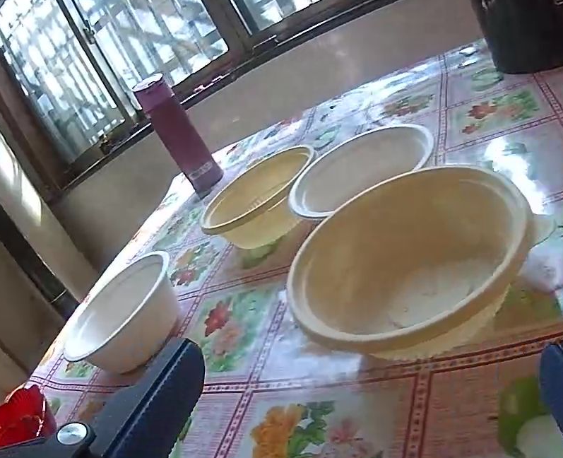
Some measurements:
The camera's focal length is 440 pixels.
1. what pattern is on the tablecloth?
It has a floral print with flowers and green leaves, divided up by reddish-pink bands.
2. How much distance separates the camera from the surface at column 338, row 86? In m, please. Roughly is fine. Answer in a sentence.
The camera depth at the surface at column 338, row 86 is 1.4 meters.
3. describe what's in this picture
Four empty cream and yellowish bowls sit on a covered table with a maroon flask, a dark container and a shiny red item around them, next to a wall with windows, and the dark gripper tips show at the bottom.
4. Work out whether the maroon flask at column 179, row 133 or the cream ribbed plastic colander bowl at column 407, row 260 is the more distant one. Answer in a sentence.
Between the maroon flask at column 179, row 133 and the cream ribbed plastic colander bowl at column 407, row 260, the one lying at greater depth is the maroon flask.
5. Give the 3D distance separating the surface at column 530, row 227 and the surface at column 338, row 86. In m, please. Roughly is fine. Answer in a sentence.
The surface at column 530, row 227 and the surface at column 338, row 86 sit about 1.3 meters from each other.
